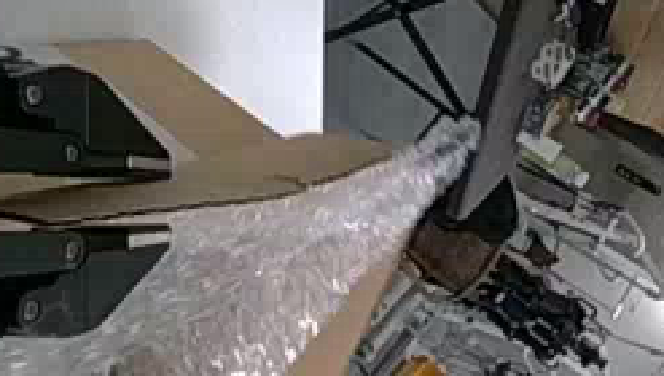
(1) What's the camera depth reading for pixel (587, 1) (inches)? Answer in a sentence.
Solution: Looking through the camera, pixel (587, 1) is about 42.9 inches away.
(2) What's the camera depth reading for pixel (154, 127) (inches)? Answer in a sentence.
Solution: Looking through the camera, pixel (154, 127) is about 9.5 inches away.
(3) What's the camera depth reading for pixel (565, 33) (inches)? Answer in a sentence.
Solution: Looking through the camera, pixel (565, 33) is about 43.9 inches away.
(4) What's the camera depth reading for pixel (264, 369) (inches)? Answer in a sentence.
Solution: Looking through the camera, pixel (264, 369) is about 11.6 inches away.
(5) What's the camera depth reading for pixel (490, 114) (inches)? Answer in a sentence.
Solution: Looking through the camera, pixel (490, 114) is about 43.8 inches away.
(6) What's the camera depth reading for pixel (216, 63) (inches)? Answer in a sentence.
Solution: Looking through the camera, pixel (216, 63) is about 14.6 inches away.
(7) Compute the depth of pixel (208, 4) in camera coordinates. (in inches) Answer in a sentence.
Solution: The camera is separated from pixel (208, 4) by 13.6 inches.
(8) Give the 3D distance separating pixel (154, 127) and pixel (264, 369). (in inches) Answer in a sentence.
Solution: Pixel (264, 369) lies at a distance from pixel (154, 127) of about 5.2 inches.
